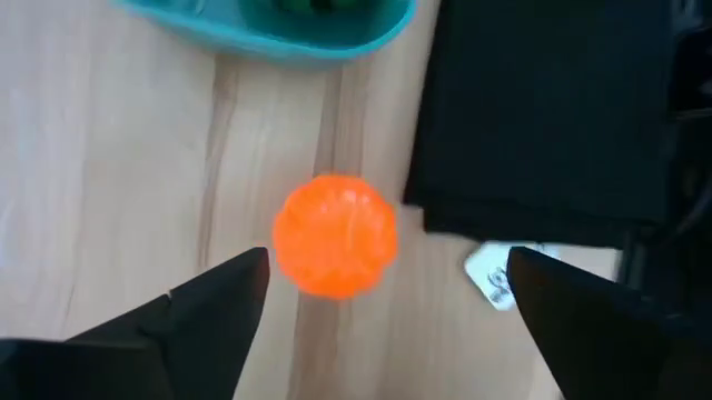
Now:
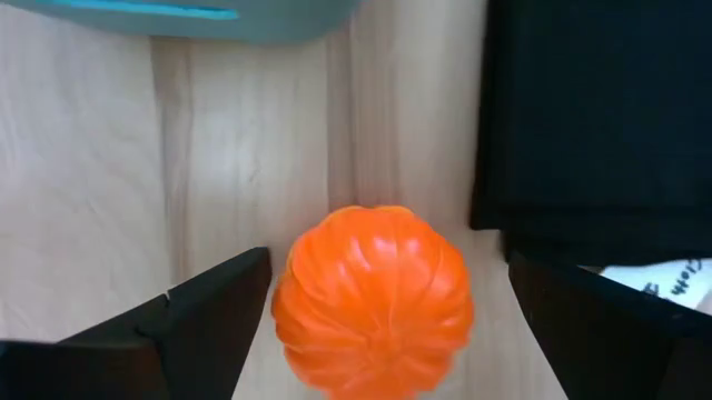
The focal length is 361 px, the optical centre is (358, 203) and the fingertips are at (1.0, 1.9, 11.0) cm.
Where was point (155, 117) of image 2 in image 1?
[210, 102]
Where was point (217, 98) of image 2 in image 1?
[252, 100]
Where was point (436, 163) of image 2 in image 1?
[386, 159]
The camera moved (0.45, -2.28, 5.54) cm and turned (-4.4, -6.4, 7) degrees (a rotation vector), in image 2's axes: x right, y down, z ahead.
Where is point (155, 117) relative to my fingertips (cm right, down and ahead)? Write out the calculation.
Same point in image 1: (210, 102)
Lens distortion: small
With the camera's turn undone = (210, 102) rotated by (4.4, 6.4, -7) degrees = (240, 92)
Parallax in x = 240 − 155 = 85 px
Pixels from centre = 240 − 358 = -118 px
Depth = (focal length × move right − pixels from centre × move ahead) / parallax = (361 × 0.45 − (-118) × 5.54) / 85 = (162.45 − (-653.72)) / 85 = 816.17 / 85 = 9.6 cm
Right of the camera = (x − centre x) × depth / focal length = (155 − 358) × 9.6 / 361 = -5.4 cm
Down from the camera = (y − centre y) × depth / focal length = (117 − 203) × 9.6 / 361 = -2.3 cm
From the fingertips = (right, down, depth) − fingertips = (-5.4, -2.3, 9.6) − (1.0, 1.9, 11.0) = (-6.4, -4.2, -1.4) cm
Between the fingers? no
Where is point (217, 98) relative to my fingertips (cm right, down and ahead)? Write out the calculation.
Same point in image 1: (252, 100)
Lens distortion: small
With the camera's turn undone = (252, 100) rotated by (4.4, 6.4, -7) degrees = (279, 84)
Parallax in x = 279 − 217 = 62 px
Pixels from centre = 279 − 358 = -79 px
Depth = (focal length × move right − pixels from centre × move ahead) / parallax = (361 × 0.45 − (-79) × 5.54) / 62 = (162.45 − (-437.66)) / 62 = 600.11 / 62 = 9.7 cm
Right of the camera = (x − centre x) × depth / focal length = (217 − 358) × 9.7 / 361 = -3.8 cm
Down from the camera = (y − centre y) × depth / focal length = (98 − 203) × 9.7 / 361 = -2.8 cm
From the fingertips = (right, down, depth) − fingertips = (-3.8, -2.8, 9.7) − (1.0, 1.9, 11.0) = (-4.8, -4.7, -1.3) cm
Between the fingers? no
